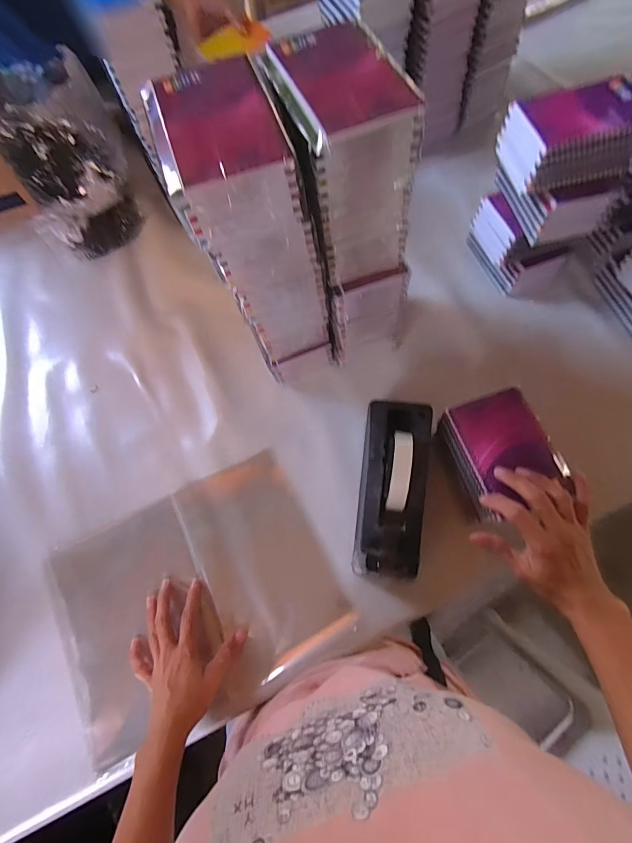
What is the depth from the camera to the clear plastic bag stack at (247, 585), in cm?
48.2
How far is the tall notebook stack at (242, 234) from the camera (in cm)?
43.4
